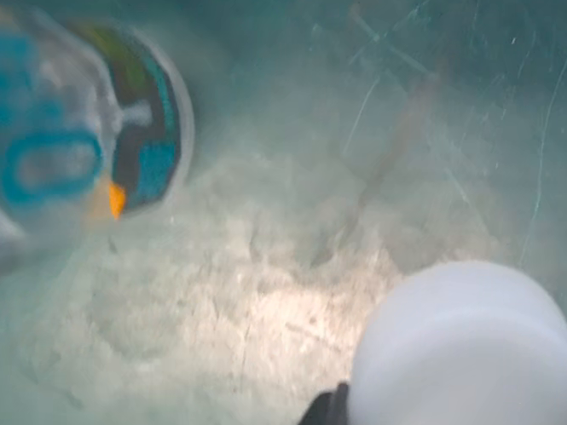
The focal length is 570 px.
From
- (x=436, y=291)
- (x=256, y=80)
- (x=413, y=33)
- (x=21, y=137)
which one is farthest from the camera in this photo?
(x=256, y=80)

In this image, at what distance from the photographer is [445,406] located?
0.090 meters

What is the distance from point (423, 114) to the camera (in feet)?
0.653

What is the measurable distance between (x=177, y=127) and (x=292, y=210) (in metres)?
0.048

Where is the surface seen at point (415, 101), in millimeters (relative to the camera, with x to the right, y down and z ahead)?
(47, -37, 199)

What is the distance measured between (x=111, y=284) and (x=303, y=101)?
0.096 metres

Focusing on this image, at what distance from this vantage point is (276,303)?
23.1cm

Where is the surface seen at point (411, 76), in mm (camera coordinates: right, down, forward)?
(45, -45, 197)

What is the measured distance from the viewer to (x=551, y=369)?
86 mm

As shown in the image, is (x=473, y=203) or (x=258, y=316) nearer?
(x=473, y=203)

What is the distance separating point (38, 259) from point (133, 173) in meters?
0.083

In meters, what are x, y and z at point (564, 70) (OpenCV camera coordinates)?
(0.098, -0.046, 0.181)

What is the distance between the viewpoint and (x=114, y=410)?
25.8cm

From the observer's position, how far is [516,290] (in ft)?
0.298

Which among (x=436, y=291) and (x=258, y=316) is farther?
(x=258, y=316)

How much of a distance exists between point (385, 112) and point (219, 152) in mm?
62

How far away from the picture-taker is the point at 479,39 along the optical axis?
187mm

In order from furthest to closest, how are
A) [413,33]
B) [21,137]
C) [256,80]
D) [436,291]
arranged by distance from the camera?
1. [256,80]
2. [413,33]
3. [21,137]
4. [436,291]

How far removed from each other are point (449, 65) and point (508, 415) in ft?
0.432

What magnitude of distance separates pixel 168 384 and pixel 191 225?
0.190ft

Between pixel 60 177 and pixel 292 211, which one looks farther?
pixel 292 211

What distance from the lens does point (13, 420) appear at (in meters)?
0.270

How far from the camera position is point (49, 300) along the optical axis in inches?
10.04
